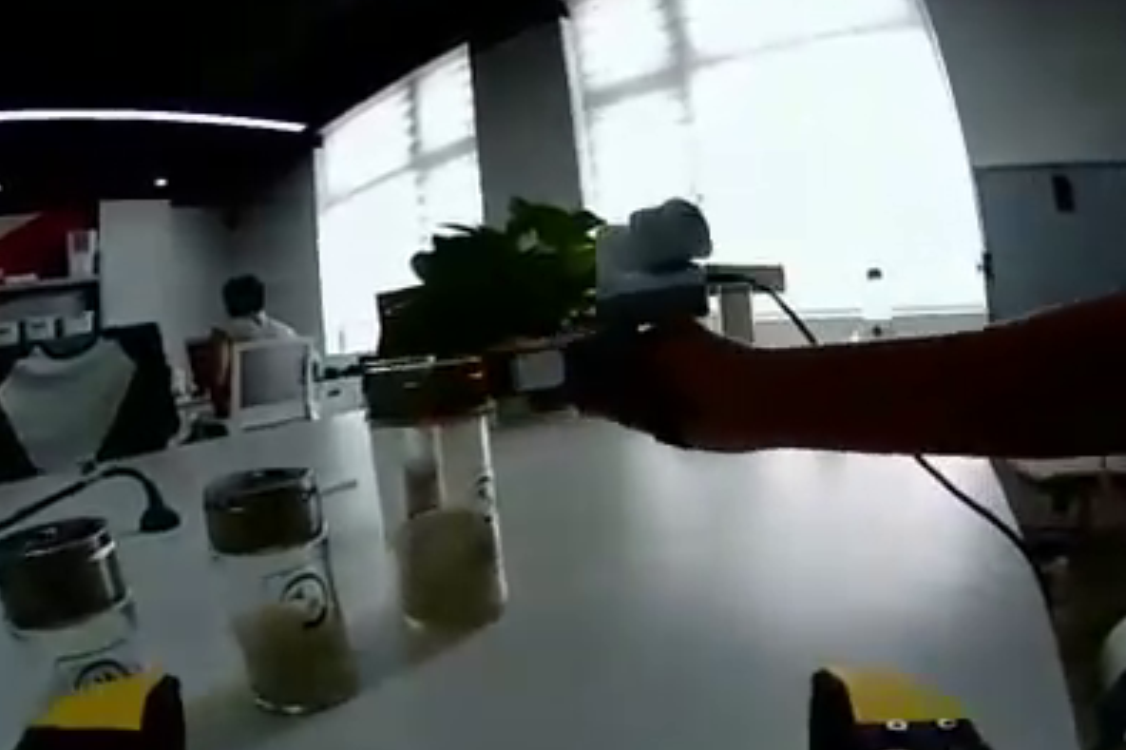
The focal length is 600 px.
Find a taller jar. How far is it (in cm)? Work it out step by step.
Location: (429, 406)
Edge pixels: (379, 499), (493, 490)
Apparent size = sqrt((493 - 379)**2 + (499 - 490)**2) = 114 px
Physical size ~ 5.2 cm
Depth = focal length * physical size / apparent size = 600 * 5.2 / 114 = 27.4 cm
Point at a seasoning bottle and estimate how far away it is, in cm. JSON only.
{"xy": [263, 514], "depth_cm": 19.1}
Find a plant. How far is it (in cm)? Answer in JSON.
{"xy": [517, 280], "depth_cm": 93.1}
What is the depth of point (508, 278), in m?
0.94
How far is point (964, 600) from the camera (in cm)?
20.7
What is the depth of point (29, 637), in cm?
12.4
